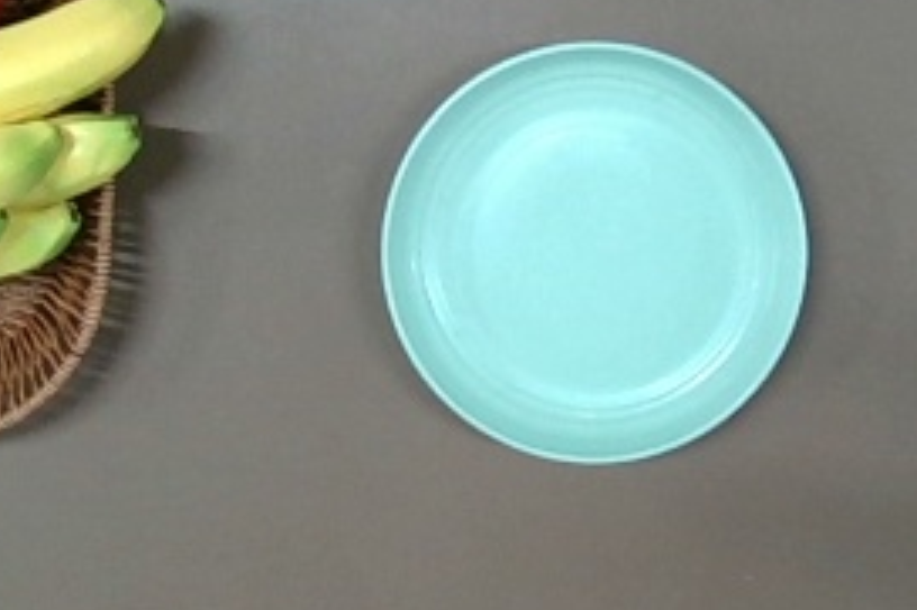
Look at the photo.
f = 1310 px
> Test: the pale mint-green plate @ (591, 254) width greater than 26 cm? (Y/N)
N
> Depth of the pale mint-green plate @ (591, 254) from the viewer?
632 mm
